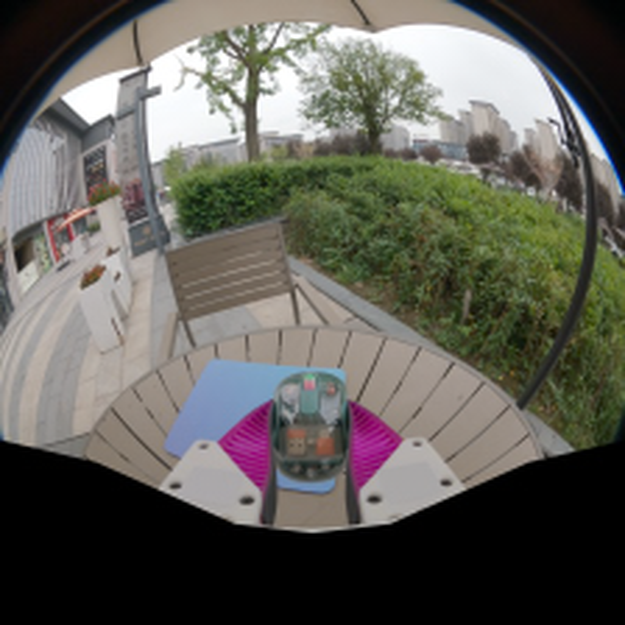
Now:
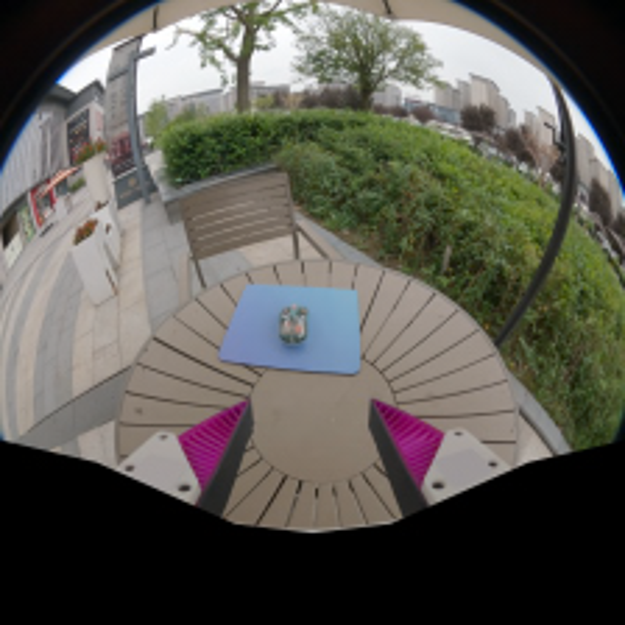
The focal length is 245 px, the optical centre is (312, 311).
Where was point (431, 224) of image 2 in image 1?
[447, 268]
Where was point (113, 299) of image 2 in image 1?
[118, 349]
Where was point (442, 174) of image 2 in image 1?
[454, 211]
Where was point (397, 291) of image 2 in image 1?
[401, 365]
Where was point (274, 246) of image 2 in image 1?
[283, 303]
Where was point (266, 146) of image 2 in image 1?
[277, 197]
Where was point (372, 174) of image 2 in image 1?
[383, 220]
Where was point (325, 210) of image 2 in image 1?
[336, 263]
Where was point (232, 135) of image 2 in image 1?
[241, 185]
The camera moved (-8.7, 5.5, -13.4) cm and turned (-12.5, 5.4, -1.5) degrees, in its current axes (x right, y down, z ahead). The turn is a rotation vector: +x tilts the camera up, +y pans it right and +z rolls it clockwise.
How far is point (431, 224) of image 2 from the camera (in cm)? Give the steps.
Match in image 1: (447, 268)
Lens distortion: too large to triangulate
Depth ≈ 160.6 cm
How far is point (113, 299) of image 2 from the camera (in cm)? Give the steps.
Match in image 1: (118, 349)
Lens distortion: too large to triangulate
Depth ≈ 162.1 cm
